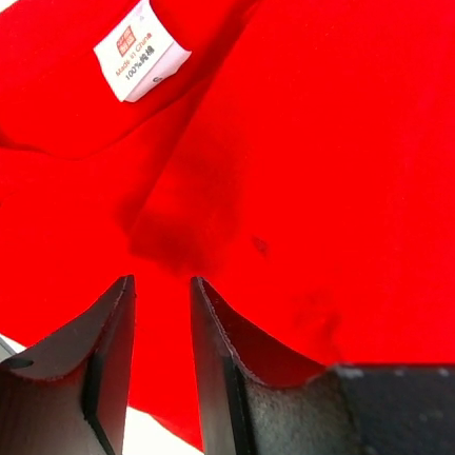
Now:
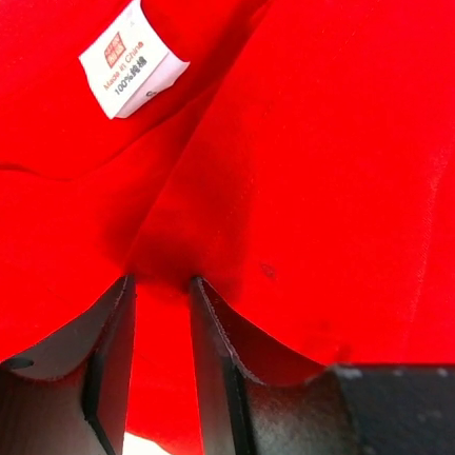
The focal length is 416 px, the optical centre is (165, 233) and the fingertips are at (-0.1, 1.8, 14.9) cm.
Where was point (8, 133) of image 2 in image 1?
[27, 117]
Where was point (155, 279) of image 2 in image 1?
[157, 254]
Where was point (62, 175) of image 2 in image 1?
[74, 156]
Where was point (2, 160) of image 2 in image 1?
[20, 141]
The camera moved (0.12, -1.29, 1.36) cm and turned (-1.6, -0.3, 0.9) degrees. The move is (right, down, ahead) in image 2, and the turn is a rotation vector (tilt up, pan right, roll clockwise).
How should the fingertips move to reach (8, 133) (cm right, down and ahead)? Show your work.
Match in image 1: (27, 117)
Lens distortion: small
Without the rotation = (27, 117) rotated by (1.6, 0.3, -0.9) degrees = (26, 107)
Parallax in y = 107 - 133 = -26 px
Pixels from centre = 107 - 233 = -126 px
Depth = (focal length * move down - pixels from centre * move ahead) / parallax = (416 * (-1.29) - (-126) * 1.36) / (-26) = (-536.64 - (-171.36)) / (-26) = -365.28 / (-26) = 14.0 cm
Right of the camera = (x - centre x) * depth / focal length = (8 - 165) * 14.0 / 416 = -5.3 cm
Down from the camera = (y - centre y) * depth / focal length = (133 - 233) * 14.0 / 416 = -3.4 cm
From the fingertips = (right, down, depth) - fingertips = (-5.3, -3.4, 14.0) - (-0.1, 1.8, 14.9) = (-5.2, -5.2, -0.9) cm
Between the fingers? no
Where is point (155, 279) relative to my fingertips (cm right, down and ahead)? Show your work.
Match in image 1: (157, 254)
Lens distortion: small
Without the rotation = (157, 254) rotated by (1.6, 0.3, -0.9) degrees = (159, 242)
Parallax in y = 242 - 279 = -37 px
Pixels from centre = 242 - 233 = 9 px
Depth = (focal length * move down - pixels from centre * move ahead) / parallax = (416 * (-1.29) - 9 * 1.36) / (-37) = (-536.64 - 12.24) / (-37) = -548.88 / (-37) = 14.8 cm
Right of the camera = (x - centre x) * depth / focal length = (155 - 165) * 14.8 / 416 = -0.4 cm
Down from the camera = (y - centre y) * depth / focal length = (279 - 233) * 14.8 / 416 = 1.6 cm
From the fingertips = (right, down, depth) - fingertips = (-0.4, 1.6, 14.8) - (-0.1, 1.8, 14.9) = (-0.3, -0.2, -0.1) cm
Between the fingers? yes
